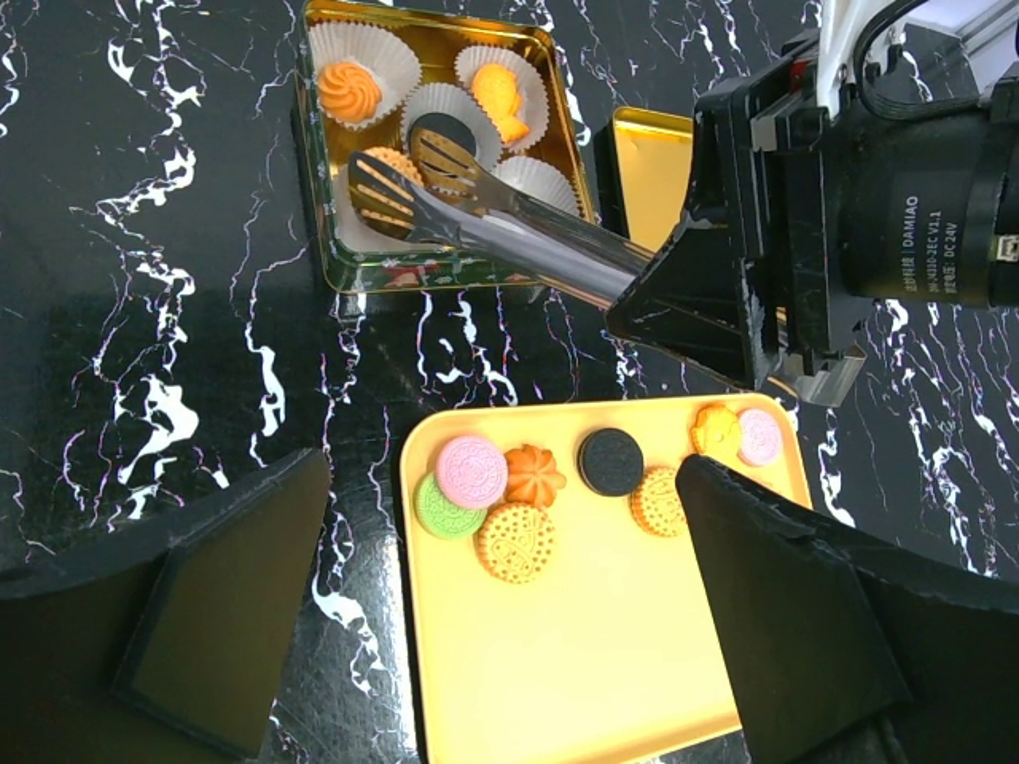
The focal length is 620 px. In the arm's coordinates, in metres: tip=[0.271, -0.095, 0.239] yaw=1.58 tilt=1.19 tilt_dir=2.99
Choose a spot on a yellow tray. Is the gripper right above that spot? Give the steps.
Yellow tray: at (589, 664)
Going straight down, the gripper lands at: (359, 527)
Gap right in the picture ≈ 0.145 m
Gap up in the picture ≈ -0.078 m
Picture right, in the arm's axes = (cos(yaw), sin(yaw)) = (cos(1.58), sin(1.58)) = (-0.009, 1.000)
Picture up, in the arm's axes = (-sin(yaw), cos(yaw)) = (-1.000, -0.009)
Move = gap right × picture right + gap up × picture up = 0.145 × (-0.009, 1.000) + (-0.078) × (-1.000, -0.009) = (0.077, 0.146) m
Goal = tip + move = (0.271, -0.095) + (0.077, 0.146) = (0.348, 0.051) m
Distance to move = √(0.077² + 0.146²) = 0.165 m
Lined up (within 0.02 m)? 0.165 ≥ 0.02, so no
